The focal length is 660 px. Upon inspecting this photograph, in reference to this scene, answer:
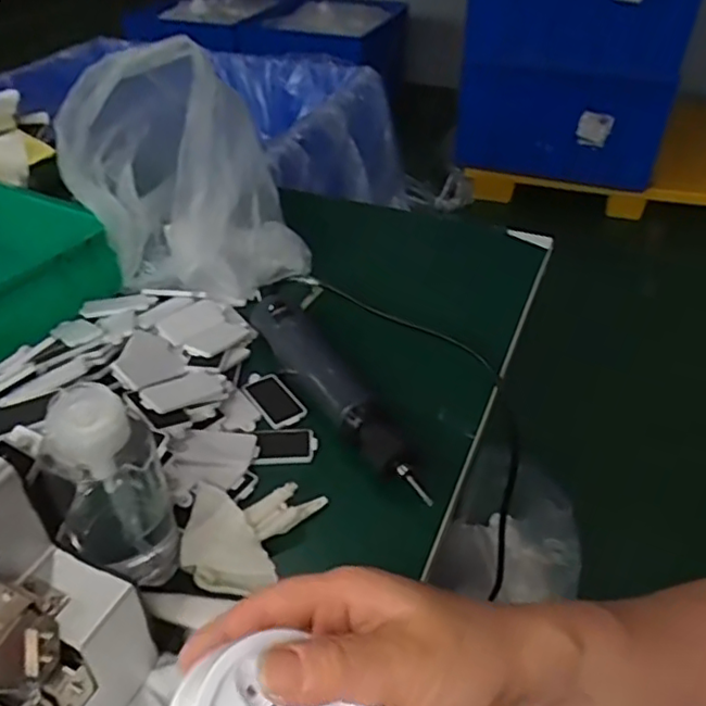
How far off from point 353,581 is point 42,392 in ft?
1.05

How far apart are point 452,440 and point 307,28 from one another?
2359 millimetres

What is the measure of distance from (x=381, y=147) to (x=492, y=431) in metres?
0.58

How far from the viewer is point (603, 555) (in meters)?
1.21

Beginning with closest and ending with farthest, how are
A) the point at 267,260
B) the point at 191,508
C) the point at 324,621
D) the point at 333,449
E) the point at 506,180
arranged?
the point at 324,621
the point at 191,508
the point at 333,449
the point at 267,260
the point at 506,180

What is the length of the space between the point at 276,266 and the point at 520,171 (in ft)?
6.04

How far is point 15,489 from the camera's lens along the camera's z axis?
322mm

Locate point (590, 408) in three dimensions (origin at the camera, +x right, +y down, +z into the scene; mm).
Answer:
(375, 88, 1035)

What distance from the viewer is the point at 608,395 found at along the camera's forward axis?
3.313 feet

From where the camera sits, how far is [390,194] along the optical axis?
130.5 centimetres

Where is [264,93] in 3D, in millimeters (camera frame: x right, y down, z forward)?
(-181, -531, 1342)

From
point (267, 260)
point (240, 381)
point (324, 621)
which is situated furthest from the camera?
point (267, 260)

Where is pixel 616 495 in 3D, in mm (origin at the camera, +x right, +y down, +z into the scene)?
(449, 243, 1116)

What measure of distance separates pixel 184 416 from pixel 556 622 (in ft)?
1.04

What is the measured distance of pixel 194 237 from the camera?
627mm

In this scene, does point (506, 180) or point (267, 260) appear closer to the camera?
point (267, 260)

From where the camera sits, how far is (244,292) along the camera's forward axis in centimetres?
65.6

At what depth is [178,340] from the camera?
1.943 feet

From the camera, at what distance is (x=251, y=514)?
1.448 feet

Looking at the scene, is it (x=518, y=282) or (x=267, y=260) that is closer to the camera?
(x=267, y=260)

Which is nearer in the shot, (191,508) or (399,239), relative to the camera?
(191,508)

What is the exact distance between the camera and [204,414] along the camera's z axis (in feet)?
1.70

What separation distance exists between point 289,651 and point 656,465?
0.97 metres
